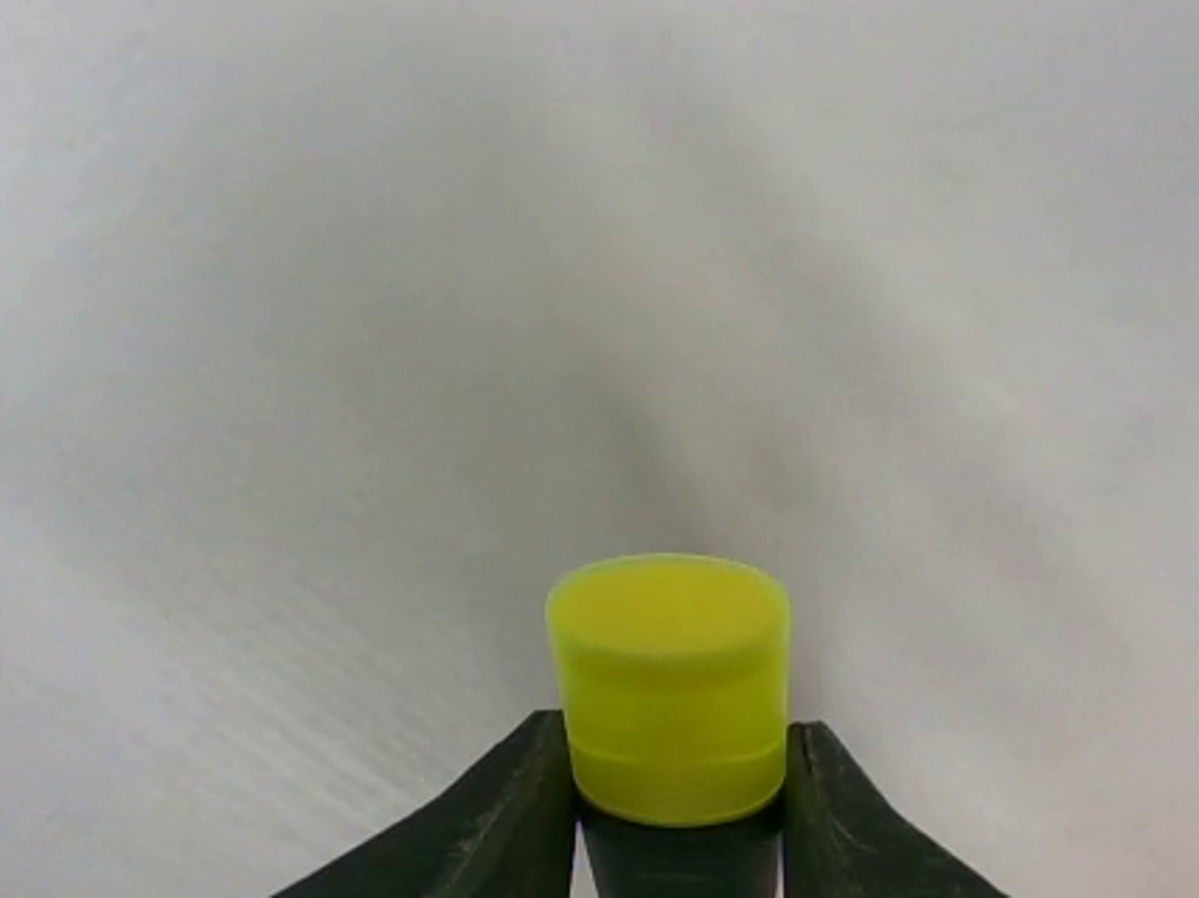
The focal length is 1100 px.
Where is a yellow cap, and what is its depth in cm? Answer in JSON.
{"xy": [666, 641], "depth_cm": 11.1}
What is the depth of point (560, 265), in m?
0.144
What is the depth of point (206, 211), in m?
0.135
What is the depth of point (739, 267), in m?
0.148
